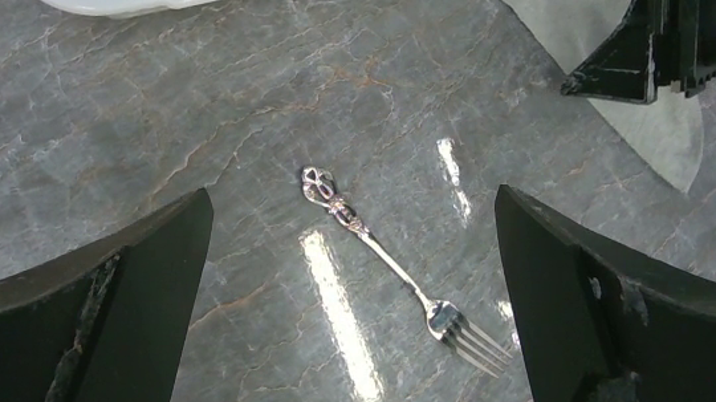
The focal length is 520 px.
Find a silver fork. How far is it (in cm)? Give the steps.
Position in the image: (448, 325)
Edges: (303, 175), (499, 372)
Size in the image = √((499 - 303)² + (372 - 175)²) = 278 px
Real size ≈ 21.4 cm
Depth = focal length · real size / size in the image = 520 · 21.4 / 278 = 40.0 cm
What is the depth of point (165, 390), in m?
0.11
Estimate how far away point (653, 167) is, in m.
0.51
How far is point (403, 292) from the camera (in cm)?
38.1
